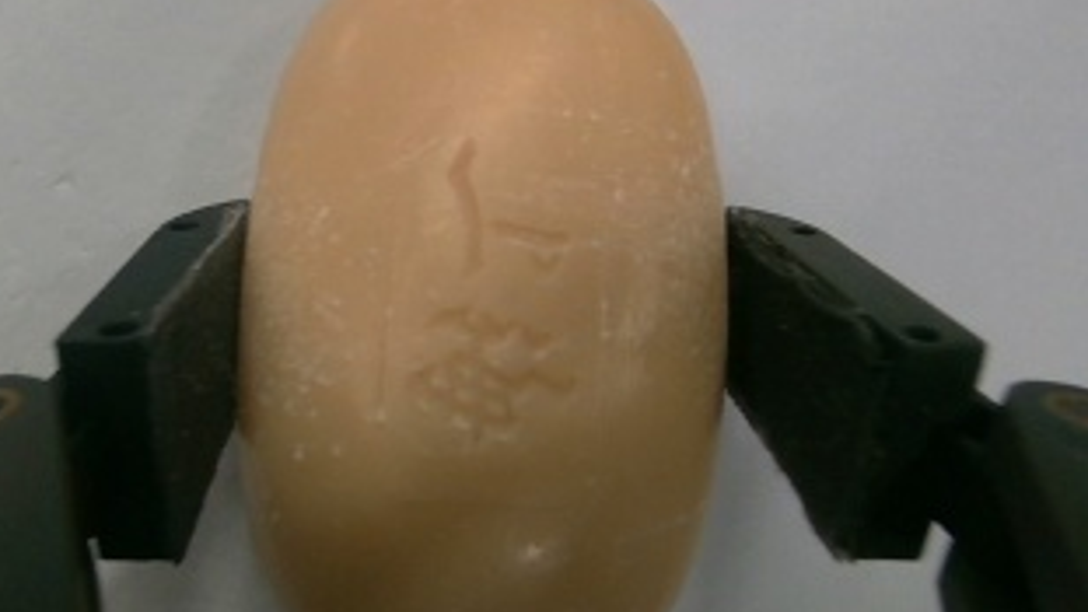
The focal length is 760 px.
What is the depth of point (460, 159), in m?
0.077
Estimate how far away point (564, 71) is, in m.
0.080
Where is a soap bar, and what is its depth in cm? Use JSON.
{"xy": [484, 274], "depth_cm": 7.5}
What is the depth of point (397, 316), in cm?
7.5
